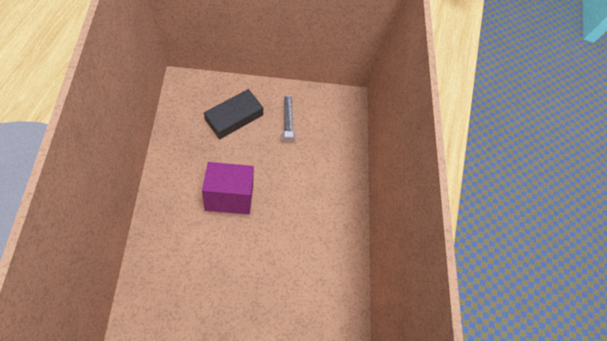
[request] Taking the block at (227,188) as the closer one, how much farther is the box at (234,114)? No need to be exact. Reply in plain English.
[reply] In this image, the box at (234,114) is behind the block at (227,188) by roughly 74 millimeters.
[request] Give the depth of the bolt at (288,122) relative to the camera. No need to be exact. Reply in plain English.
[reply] The bolt at (288,122) appears at a camera distance of 569 millimeters.
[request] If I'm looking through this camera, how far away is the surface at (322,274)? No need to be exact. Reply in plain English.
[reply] Along the camera's viewing axis, the surface at (322,274) is 505 millimeters out.
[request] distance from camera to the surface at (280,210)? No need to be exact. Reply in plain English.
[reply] The camera is separated from the surface at (280,210) by 532 millimeters.
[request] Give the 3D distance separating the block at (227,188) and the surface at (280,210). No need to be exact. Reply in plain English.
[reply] The surface at (280,210) lies at a distance from the block at (227,188) of about 81 millimeters.
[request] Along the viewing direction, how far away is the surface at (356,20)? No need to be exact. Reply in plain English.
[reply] From the viewpoint of this photo, the surface at (356,20) is 506 millimeters away.
